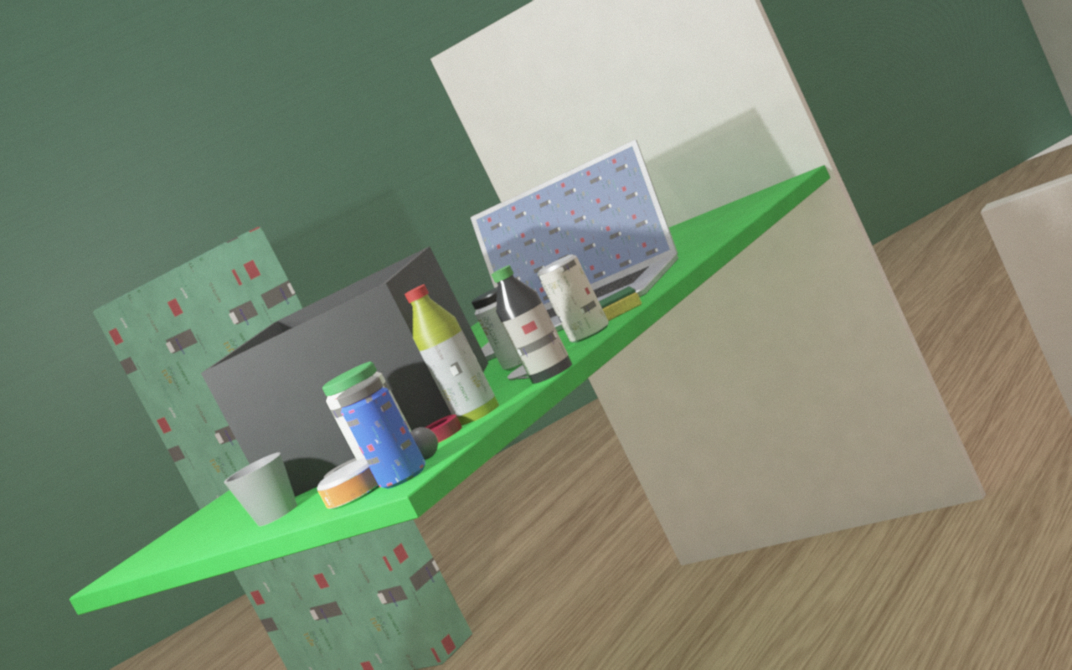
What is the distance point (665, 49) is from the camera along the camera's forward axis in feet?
9.505

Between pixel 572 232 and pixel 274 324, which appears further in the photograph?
pixel 572 232

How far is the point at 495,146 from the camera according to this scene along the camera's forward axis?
10.497 feet

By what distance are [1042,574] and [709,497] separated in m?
0.918

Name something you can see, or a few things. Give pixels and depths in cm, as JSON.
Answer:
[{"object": "cup", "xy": [264, 489], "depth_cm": 195.3}, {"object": "laptop", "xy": [584, 224], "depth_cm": 260.0}]

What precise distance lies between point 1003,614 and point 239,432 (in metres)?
1.302

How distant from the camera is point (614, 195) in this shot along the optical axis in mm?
2575

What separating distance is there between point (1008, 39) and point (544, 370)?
4.720 metres

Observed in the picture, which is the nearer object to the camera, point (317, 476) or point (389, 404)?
point (389, 404)

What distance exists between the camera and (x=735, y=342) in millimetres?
3071

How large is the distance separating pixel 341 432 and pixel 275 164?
3.405 meters

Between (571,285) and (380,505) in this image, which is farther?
(571,285)

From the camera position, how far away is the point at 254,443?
80.99 inches

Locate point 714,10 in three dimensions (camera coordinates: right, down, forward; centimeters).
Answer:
(35.0, -63.5, 281.1)

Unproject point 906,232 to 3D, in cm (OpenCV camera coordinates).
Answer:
(151.3, -41.9, 586.0)

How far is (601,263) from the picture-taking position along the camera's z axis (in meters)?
2.586

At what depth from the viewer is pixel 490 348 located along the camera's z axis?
8.142 feet

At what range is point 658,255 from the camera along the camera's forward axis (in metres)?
2.539
